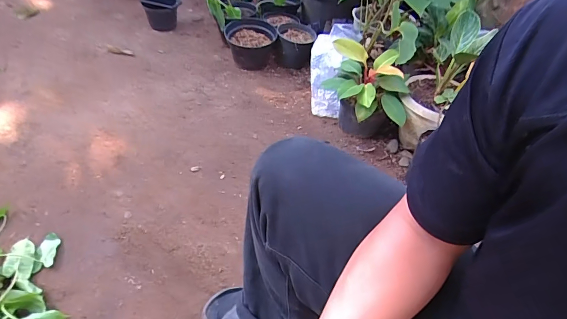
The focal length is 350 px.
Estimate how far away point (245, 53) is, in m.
1.22
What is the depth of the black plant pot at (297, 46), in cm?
129.4
